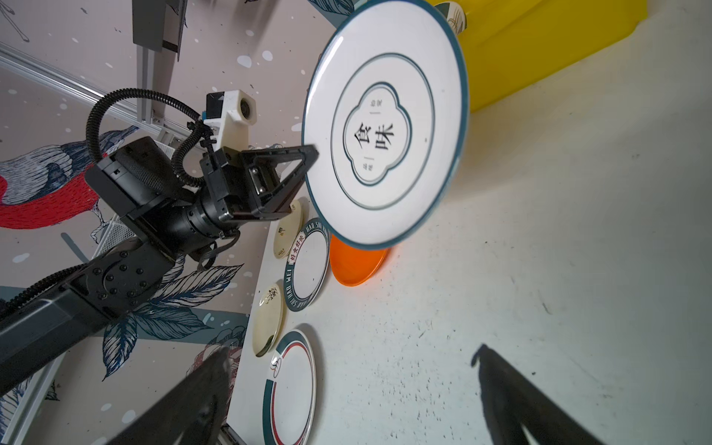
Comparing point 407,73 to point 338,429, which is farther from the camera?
point 338,429

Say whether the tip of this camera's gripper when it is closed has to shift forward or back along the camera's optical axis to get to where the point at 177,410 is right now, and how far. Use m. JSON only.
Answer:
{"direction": "back", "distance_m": 0.028}

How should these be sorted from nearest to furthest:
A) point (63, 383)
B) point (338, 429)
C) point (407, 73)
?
point (407, 73) → point (338, 429) → point (63, 383)

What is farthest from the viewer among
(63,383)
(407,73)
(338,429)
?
(63,383)

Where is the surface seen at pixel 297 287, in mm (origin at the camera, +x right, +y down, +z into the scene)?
(-119, 134, 531)

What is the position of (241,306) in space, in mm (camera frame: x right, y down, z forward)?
(-354, 254, 786)

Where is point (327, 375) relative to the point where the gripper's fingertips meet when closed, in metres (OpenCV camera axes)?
(-0.041, 0.169, 0.283)

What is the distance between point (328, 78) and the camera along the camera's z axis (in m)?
0.242

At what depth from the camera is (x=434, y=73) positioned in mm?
154

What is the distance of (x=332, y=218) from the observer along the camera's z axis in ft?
0.826

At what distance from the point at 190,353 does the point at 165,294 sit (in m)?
0.165

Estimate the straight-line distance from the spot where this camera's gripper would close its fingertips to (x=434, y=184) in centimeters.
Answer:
10.8

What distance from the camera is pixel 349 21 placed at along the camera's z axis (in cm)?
20.8

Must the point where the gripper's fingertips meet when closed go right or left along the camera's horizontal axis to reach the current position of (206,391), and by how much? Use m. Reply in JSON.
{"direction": "left", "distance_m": 0.048}

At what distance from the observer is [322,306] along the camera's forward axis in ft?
1.457

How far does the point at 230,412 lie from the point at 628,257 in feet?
2.599

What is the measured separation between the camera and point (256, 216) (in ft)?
0.884

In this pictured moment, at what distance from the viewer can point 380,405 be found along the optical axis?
0.950 ft

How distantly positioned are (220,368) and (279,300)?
52.8cm

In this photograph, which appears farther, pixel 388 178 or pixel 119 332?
pixel 119 332

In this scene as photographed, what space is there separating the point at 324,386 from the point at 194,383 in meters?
0.355

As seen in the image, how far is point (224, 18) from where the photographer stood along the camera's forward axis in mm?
513

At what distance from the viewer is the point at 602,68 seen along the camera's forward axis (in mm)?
217

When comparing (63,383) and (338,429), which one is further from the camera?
(63,383)

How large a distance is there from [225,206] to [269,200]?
41 millimetres

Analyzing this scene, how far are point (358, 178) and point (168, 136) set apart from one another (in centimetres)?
79.4

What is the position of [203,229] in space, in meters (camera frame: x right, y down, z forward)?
(-0.169, 0.010, 0.281)
